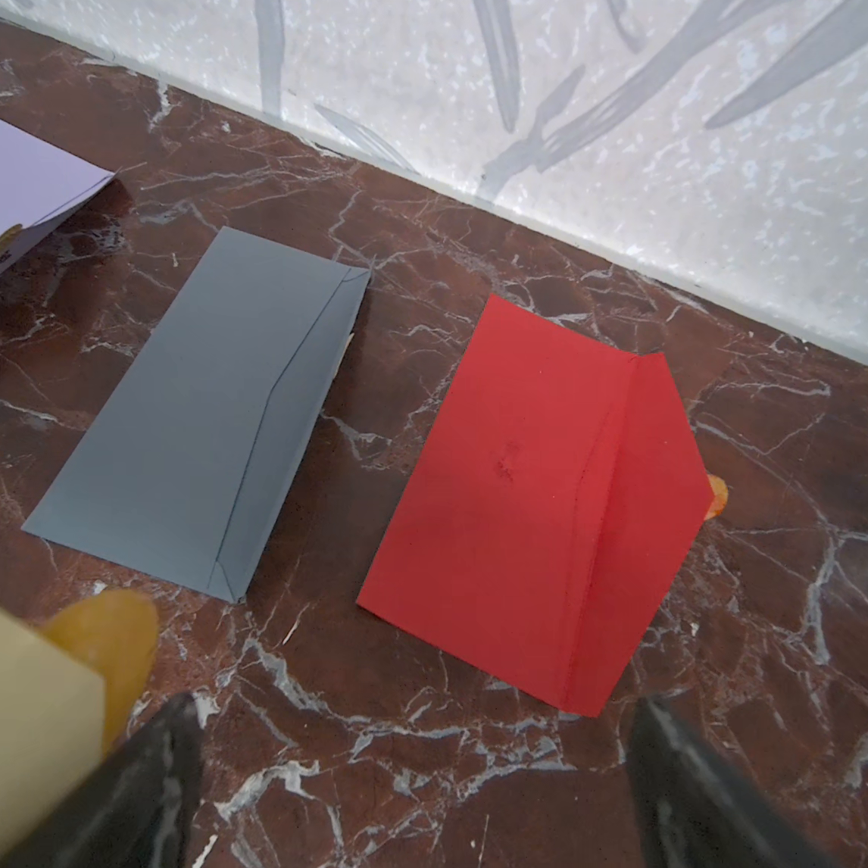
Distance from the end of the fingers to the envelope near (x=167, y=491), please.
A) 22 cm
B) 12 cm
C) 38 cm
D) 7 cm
A
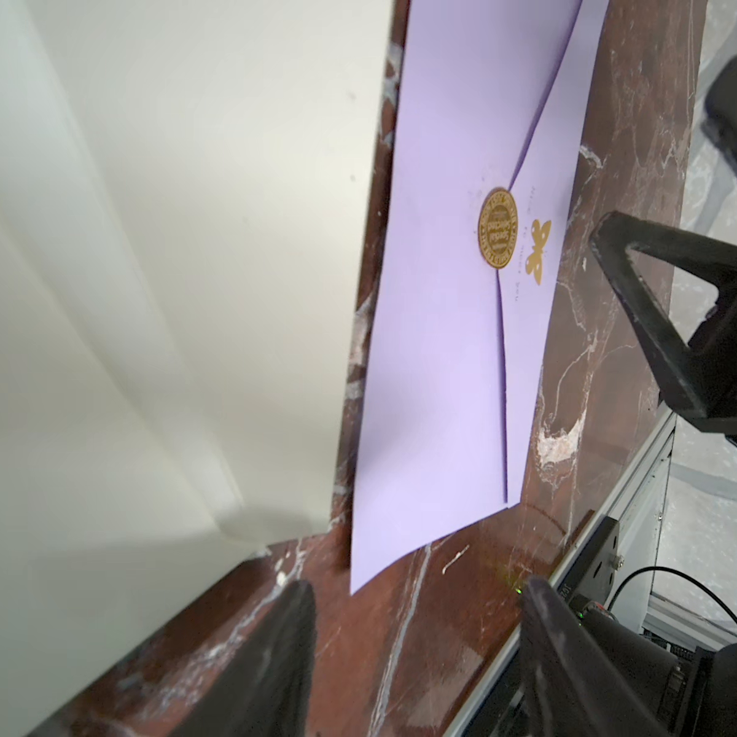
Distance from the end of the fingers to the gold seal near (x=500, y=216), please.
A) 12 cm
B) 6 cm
A
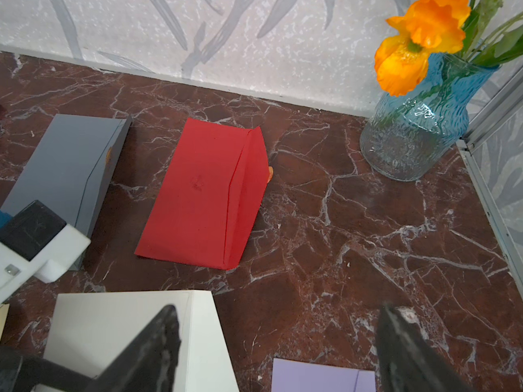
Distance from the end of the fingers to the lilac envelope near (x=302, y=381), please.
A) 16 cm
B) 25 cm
B
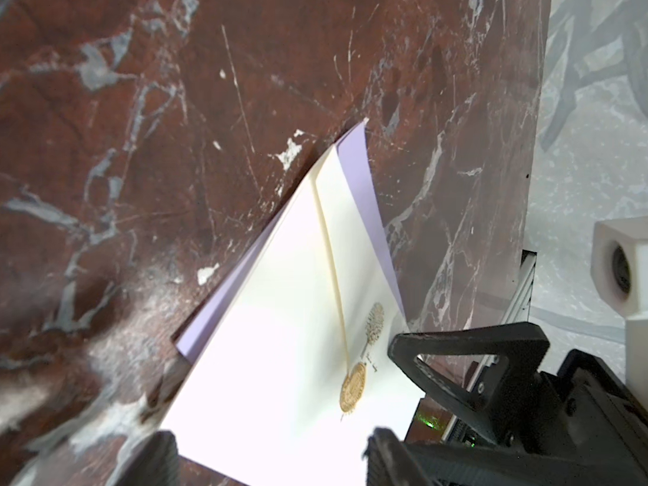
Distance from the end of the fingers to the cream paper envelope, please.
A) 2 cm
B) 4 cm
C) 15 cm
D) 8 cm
D
